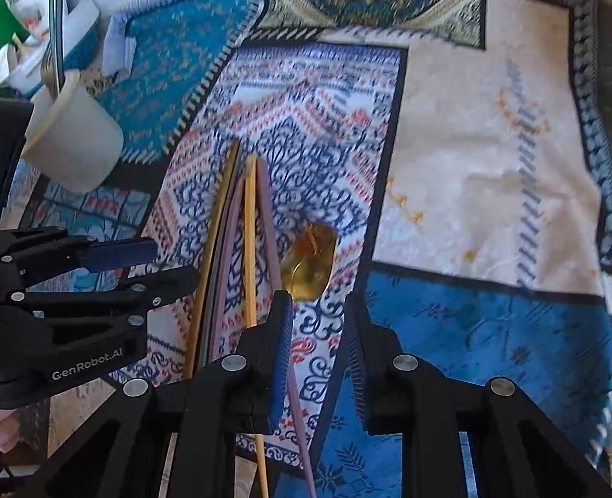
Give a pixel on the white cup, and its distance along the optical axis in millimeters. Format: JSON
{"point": [74, 139], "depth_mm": 206}
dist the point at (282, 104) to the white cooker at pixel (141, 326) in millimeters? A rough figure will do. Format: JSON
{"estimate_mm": null}
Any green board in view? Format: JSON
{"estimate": false}
